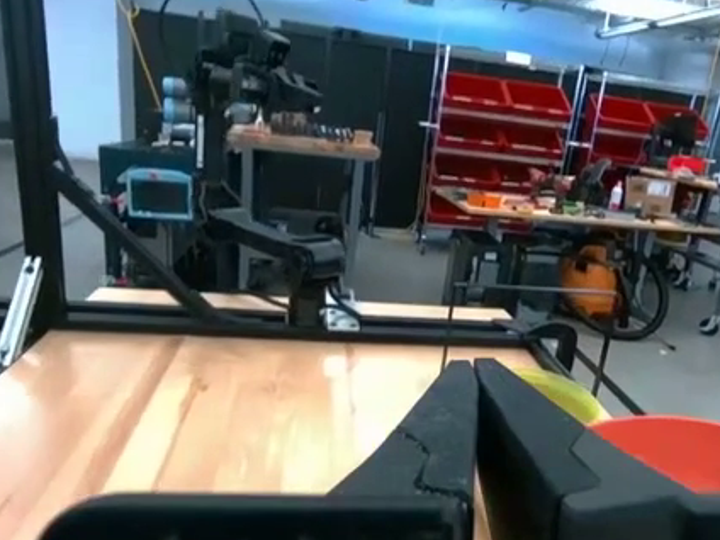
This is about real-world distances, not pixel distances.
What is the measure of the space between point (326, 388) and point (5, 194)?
5.188m

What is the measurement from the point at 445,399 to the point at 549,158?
15.738ft

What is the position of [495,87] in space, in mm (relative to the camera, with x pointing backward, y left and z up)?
(-4489, -1126, 1509)

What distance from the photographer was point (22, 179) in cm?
74.2

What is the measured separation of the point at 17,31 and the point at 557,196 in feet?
10.666

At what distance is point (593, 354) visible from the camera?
297.3 centimetres

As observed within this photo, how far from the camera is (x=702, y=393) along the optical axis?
2530 mm

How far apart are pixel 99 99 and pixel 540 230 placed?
11.338 feet

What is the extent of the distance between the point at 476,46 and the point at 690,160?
2.153 meters

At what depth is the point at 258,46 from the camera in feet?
2.893

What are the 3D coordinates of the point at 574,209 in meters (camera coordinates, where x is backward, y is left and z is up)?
(-3.312, -1.343, 0.376)

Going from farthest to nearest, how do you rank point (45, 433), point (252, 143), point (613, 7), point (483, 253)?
point (613, 7) → point (483, 253) → point (252, 143) → point (45, 433)

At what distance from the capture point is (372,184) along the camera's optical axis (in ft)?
15.675

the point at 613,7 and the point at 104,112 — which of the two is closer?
the point at 104,112

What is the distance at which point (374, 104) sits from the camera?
4.601 metres

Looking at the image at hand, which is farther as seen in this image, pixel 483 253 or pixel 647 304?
pixel 647 304

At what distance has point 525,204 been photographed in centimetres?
328.6

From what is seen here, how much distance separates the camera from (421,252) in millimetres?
4608

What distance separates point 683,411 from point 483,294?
1196mm

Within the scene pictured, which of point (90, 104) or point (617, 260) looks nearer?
point (617, 260)

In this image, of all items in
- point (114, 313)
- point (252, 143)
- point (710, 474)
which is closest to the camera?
point (710, 474)

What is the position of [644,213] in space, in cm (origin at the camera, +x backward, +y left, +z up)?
(-344.3, -187.5, 37.6)

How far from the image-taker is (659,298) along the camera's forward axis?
333.2cm
